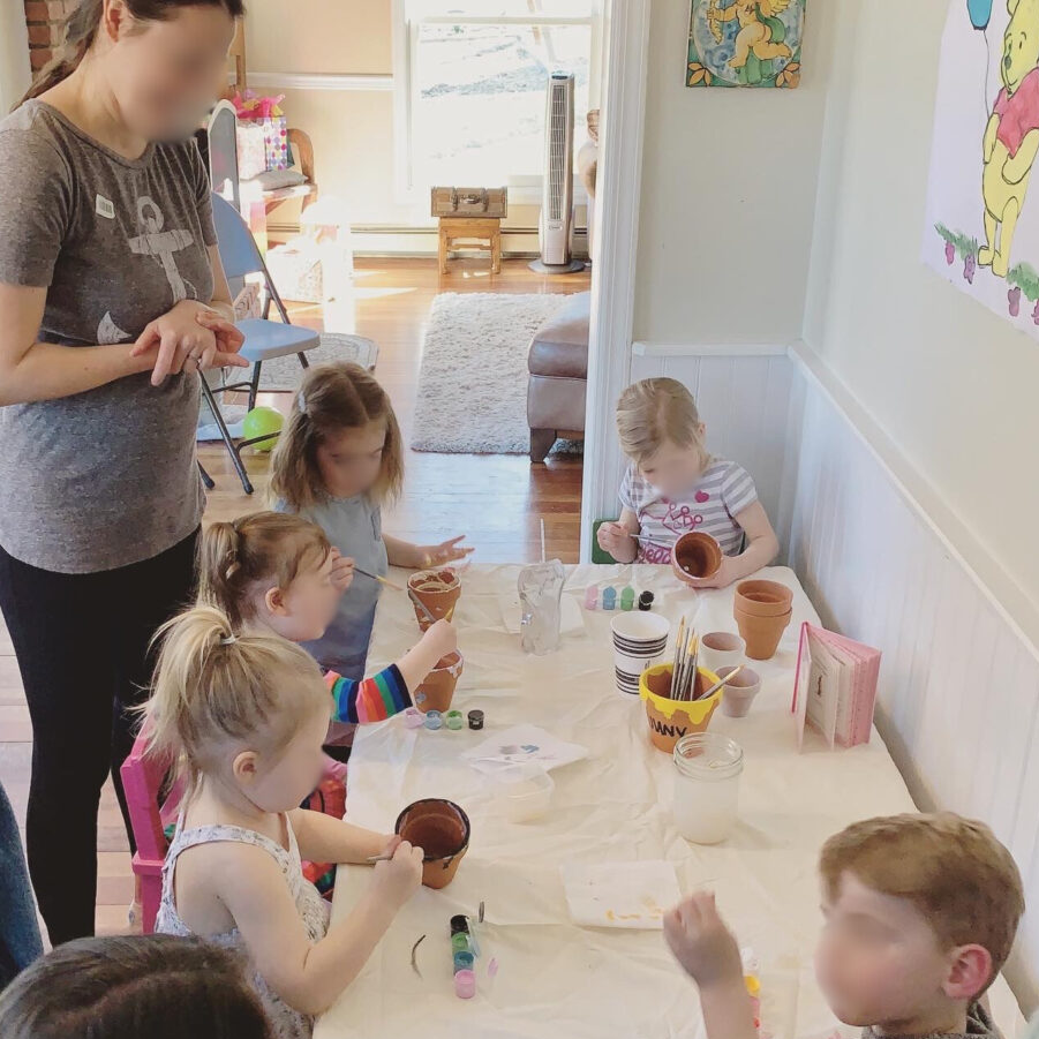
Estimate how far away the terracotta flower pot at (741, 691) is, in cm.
175.7
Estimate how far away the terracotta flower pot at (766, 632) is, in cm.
190.2
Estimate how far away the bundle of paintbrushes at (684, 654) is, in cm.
167.3
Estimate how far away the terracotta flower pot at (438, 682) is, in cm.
175.5
